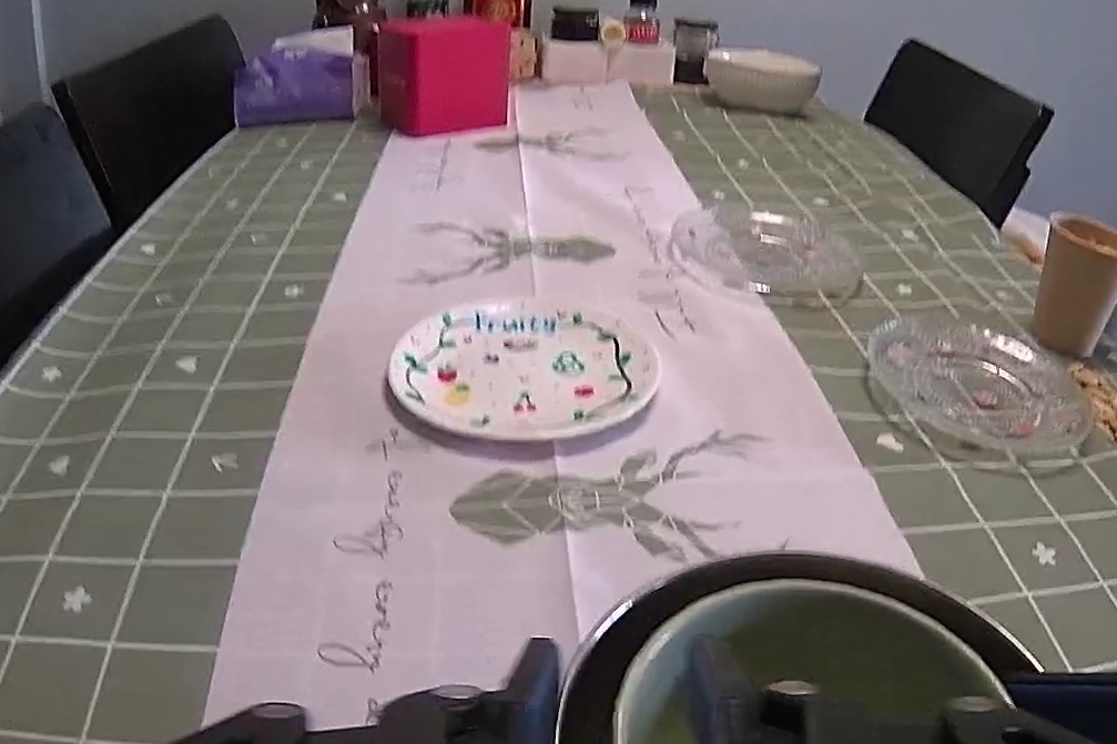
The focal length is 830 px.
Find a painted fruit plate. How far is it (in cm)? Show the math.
Location: (524, 374)
Endpoints: (387, 372), (659, 372)
Apparent span = 659 − 387 = 272 px
True span ≈ 14.5 cm
Distance from the camera = focal length × true span / apparent span = 830 × 14.5 / 272 = 44.2 cm
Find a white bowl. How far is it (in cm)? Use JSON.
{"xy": [762, 80], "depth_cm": 92.4}
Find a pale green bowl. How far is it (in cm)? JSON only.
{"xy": [832, 662], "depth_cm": 19.2}
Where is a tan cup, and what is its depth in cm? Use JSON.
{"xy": [1084, 282], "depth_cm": 50.5}
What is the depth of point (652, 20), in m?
1.052
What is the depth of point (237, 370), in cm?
43.7
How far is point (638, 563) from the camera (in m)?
0.343
